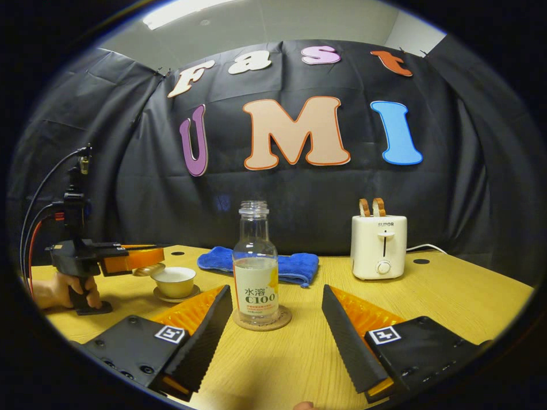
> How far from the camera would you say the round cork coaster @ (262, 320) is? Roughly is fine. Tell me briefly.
Looks like 10 in.
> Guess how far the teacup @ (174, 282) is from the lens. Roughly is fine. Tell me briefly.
12 in, roughly.
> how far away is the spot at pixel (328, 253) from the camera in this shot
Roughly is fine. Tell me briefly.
27 in, roughly.
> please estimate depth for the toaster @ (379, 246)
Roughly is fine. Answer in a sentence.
The depth is 16 in.
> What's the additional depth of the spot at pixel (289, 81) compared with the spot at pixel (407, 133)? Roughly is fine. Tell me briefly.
6 in behind.
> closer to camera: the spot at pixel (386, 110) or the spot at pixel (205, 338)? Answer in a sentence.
The spot at pixel (205, 338) is in front.
